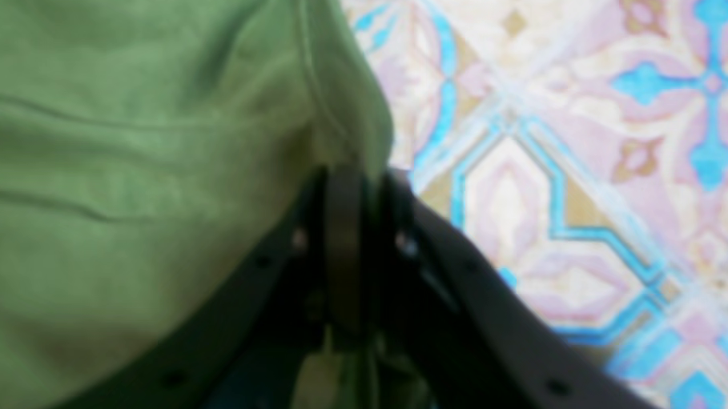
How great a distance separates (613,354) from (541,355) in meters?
0.099

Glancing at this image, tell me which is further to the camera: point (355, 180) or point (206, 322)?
point (355, 180)

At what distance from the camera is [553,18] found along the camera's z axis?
0.144 m

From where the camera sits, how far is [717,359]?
13.7 centimetres

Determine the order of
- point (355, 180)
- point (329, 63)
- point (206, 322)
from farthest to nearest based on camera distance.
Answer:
1. point (329, 63)
2. point (355, 180)
3. point (206, 322)

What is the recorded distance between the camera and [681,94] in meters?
0.140

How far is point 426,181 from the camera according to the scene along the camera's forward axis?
0.146 meters

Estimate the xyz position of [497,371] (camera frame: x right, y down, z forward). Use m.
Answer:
(0.019, 0.024, 0.061)

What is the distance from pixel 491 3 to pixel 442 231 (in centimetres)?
9.3

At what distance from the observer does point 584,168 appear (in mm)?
142

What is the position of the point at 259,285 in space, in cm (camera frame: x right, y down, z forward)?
(-1.9, 1.4, 7.8)

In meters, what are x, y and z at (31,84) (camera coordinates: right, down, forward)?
(-0.105, -0.038, 0.139)

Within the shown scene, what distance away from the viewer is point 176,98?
13.8 centimetres

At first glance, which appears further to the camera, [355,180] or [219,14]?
[219,14]

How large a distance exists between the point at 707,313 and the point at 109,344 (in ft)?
0.631

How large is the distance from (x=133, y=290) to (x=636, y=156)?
16.6cm

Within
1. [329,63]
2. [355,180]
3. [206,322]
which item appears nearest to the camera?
[206,322]

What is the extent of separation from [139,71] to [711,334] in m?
0.199

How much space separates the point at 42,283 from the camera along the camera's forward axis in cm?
14.0

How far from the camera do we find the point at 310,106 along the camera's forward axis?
13.7 centimetres

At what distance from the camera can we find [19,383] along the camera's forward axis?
142 mm

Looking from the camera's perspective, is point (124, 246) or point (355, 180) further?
point (124, 246)
